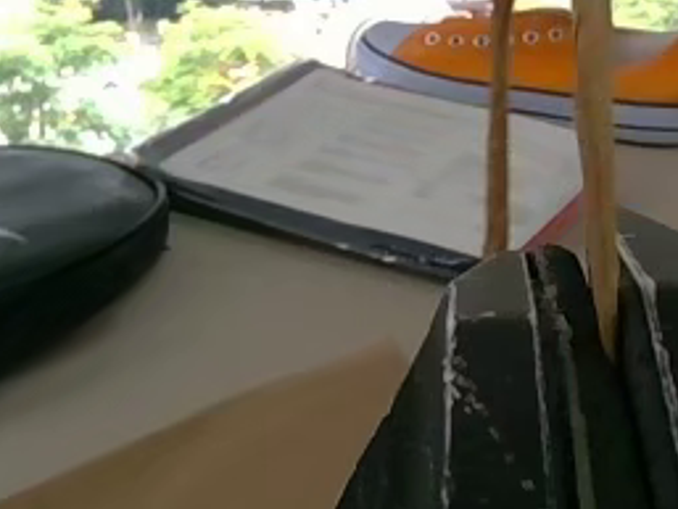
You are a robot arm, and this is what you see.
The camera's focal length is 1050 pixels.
Quick one: depth of the spot at (x=658, y=454)? No need to be exact. Reply in plain English.
Answer: That's 62mm.
What's farther from the viewpoint: the spot at (x=244, y=125) or the spot at (x=618, y=275)? Reply in plain English.
Answer: The spot at (x=244, y=125) is deeper.
Which object has the greater depth, the spot at (x=201, y=178) or the spot at (x=67, y=497)? Reply in plain English.
Answer: It's the spot at (x=201, y=178).
From the camera, how far is the spot at (x=154, y=164)? No need to be exact. Reply in plain English.
Answer: Roughly 621mm.
